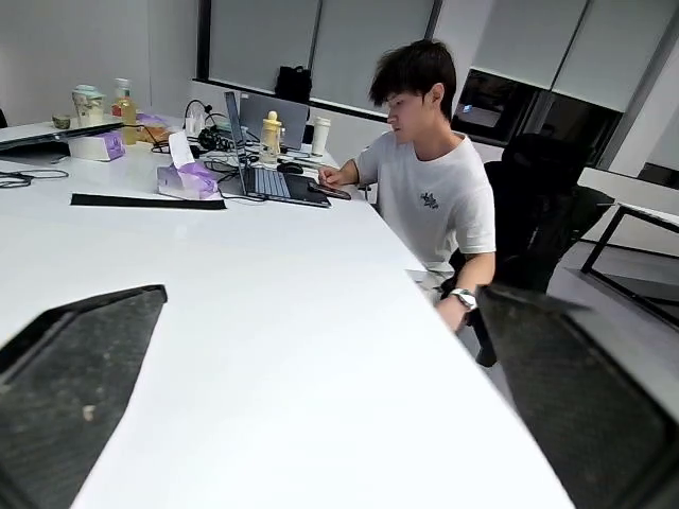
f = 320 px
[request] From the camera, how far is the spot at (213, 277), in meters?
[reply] About 0.45 meters from the camera.
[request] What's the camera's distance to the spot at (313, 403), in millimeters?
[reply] 300 millimeters or so.
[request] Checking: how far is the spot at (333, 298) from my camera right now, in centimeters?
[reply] The depth is 46 centimeters.
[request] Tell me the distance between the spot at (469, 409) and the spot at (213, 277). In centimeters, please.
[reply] Close to 35 centimeters.
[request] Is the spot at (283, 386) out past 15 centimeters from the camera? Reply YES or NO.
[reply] YES
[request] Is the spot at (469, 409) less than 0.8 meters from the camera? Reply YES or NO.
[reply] YES
